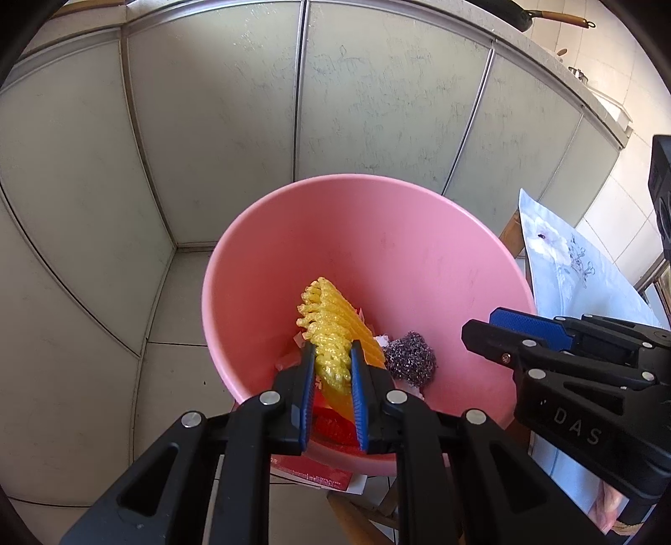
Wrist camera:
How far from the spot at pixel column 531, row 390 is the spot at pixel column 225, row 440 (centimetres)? I get 9.8 centimetres.
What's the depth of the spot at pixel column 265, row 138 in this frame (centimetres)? Depth: 47.8 centimetres.
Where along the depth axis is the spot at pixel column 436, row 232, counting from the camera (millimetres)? Its depth is about 220 millimetres.
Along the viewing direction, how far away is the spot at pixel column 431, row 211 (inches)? 8.4 inches, roughly.
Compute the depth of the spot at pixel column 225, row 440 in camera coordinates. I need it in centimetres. Close to 6.2 centimetres.
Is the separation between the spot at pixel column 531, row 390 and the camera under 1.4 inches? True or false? false
